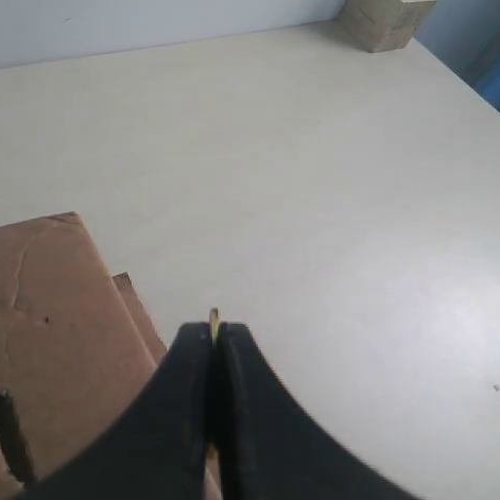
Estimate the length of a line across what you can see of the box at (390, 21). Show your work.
Physical size ≈ 10.9 cm
Edges: (339, 21), (423, 21)
Size in the image = 423 - 339 = 84 px
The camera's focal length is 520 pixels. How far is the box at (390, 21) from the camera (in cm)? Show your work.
Distance = focal length · physical size / size in the image = 520 · 10.9 / 84 = 67.5 cm
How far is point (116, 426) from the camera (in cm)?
7.5
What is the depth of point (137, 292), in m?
0.388
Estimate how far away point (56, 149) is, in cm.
45.1
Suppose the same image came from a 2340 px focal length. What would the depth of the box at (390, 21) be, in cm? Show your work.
Distance = focal length · physical size / size in the image = 2340 · 10.9 / 84 = 303.6 cm
